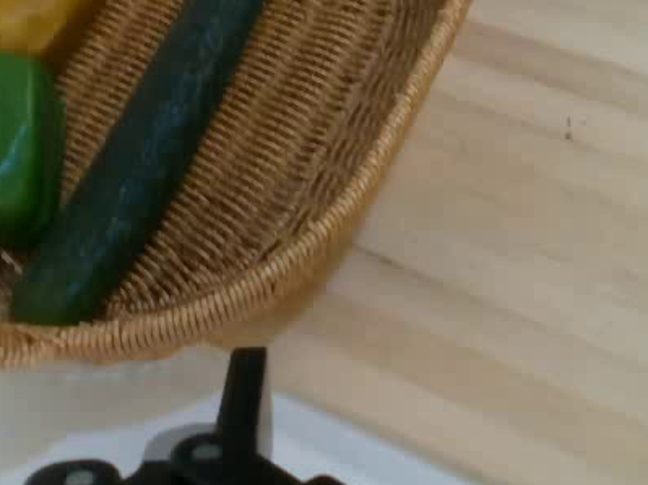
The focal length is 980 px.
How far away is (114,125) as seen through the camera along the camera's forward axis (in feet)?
1.466

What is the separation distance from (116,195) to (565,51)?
24.0 centimetres

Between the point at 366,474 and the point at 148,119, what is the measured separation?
181 millimetres

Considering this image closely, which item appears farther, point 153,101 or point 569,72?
point 569,72

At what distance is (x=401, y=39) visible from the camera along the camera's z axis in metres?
0.494

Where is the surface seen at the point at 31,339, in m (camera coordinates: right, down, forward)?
(-0.108, 0.036, 0.362)

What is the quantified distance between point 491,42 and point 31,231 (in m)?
0.249

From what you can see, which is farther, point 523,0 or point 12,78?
point 523,0

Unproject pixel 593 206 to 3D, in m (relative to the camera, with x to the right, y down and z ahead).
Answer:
(0.125, -0.017, 0.460)

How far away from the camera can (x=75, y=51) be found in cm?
50.0

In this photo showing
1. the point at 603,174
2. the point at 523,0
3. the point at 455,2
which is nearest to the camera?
the point at 455,2

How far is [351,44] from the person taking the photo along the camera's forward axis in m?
0.497

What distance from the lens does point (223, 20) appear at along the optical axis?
0.456m

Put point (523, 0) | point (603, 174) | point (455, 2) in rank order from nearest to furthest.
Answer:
1. point (455, 2)
2. point (603, 174)
3. point (523, 0)

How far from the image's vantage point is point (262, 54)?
499 millimetres

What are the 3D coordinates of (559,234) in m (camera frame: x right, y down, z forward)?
(0.108, -0.004, 0.455)

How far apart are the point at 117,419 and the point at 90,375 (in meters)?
0.026

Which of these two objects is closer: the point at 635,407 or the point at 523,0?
the point at 635,407

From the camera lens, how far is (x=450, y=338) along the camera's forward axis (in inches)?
17.14

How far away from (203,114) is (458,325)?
0.494 feet

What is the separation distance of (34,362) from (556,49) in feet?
0.986

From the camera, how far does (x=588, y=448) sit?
41.1 centimetres

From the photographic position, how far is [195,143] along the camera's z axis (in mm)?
453
